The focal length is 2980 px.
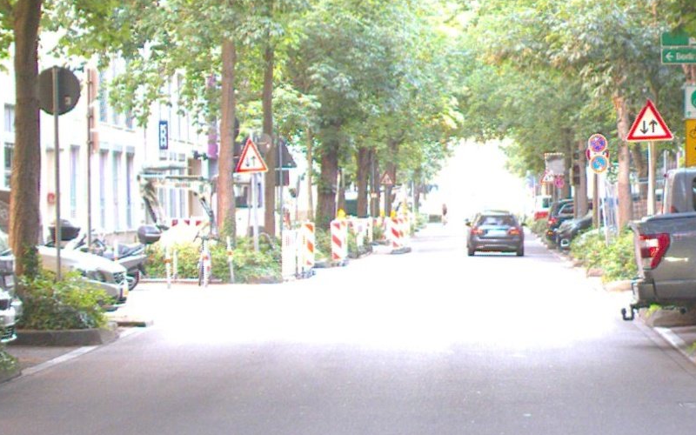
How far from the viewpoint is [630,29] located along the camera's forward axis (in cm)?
5069

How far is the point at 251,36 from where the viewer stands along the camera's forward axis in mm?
60865

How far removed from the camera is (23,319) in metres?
28.9

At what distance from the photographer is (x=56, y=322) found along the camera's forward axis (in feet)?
115
